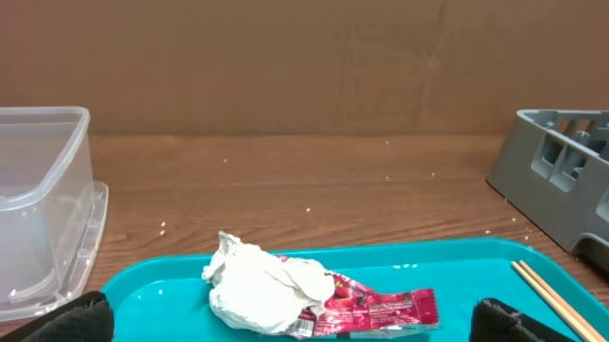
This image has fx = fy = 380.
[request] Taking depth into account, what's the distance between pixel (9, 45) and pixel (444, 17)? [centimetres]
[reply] That's roughly 62.2 cm.
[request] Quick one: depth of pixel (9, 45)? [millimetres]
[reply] Roughly 496 mm.
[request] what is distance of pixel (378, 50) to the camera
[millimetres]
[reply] Roughly 590 mm.
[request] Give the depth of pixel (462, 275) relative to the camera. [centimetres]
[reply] About 35.7 cm.
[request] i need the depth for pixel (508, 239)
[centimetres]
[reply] Approximately 42.2 cm.
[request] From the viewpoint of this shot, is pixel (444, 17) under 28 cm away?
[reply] Nope.
